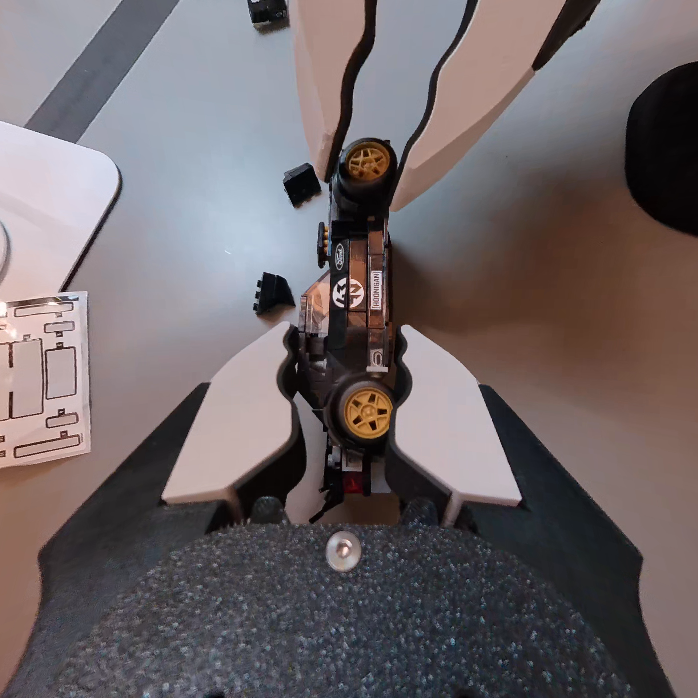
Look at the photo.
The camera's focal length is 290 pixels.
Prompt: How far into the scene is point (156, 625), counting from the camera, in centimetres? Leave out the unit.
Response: 4.1

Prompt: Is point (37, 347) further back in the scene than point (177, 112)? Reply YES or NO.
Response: NO

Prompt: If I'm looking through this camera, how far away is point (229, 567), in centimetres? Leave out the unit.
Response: 4.7

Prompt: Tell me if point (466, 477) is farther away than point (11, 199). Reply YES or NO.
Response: NO

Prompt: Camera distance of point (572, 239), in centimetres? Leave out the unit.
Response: 19.9

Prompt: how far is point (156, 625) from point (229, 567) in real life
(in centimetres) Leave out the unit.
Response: 1.0

